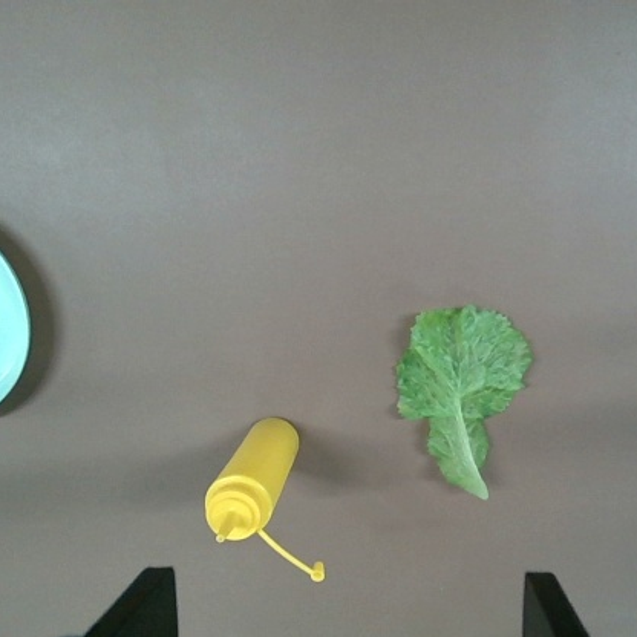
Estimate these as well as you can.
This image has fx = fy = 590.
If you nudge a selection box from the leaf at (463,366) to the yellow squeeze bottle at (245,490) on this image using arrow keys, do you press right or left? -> left
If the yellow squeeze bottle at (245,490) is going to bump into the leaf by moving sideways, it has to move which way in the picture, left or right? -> right
